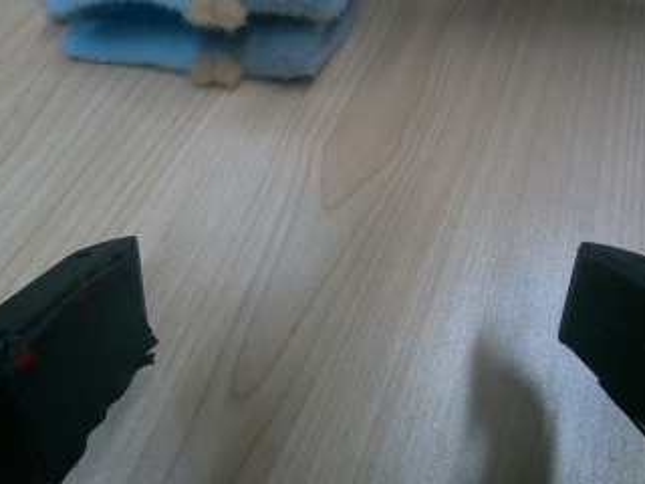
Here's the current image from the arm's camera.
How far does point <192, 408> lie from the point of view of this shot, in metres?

About 0.102m.

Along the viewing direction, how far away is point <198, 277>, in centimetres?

Estimated at 11.9cm.

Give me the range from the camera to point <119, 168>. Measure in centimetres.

Maybe 13.9cm.

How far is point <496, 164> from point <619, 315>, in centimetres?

They're about 7.2cm apart.

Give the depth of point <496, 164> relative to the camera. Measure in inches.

It's 5.4in away.

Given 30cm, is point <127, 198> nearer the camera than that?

yes

